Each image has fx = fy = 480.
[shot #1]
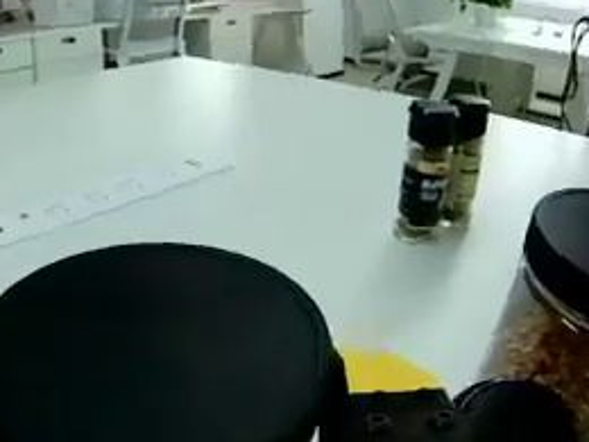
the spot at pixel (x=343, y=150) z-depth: 23 inches
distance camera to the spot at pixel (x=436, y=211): 15 inches
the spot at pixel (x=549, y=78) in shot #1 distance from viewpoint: 152 inches
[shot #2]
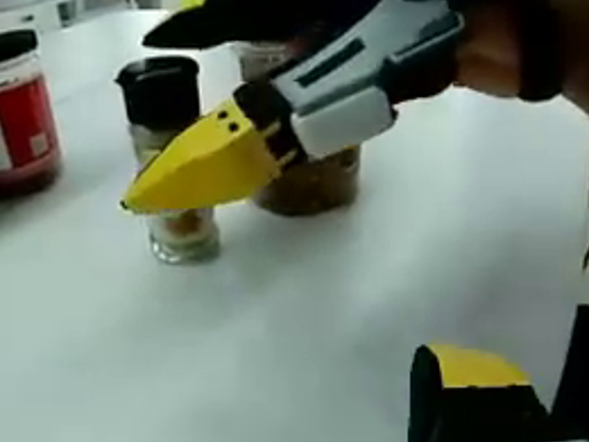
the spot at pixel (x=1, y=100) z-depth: 11 inches
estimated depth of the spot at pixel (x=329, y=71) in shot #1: 172 inches
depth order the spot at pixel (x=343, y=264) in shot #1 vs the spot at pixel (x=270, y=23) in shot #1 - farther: The spot at pixel (x=270, y=23) in shot #1
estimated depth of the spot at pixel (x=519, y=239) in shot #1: 16 inches
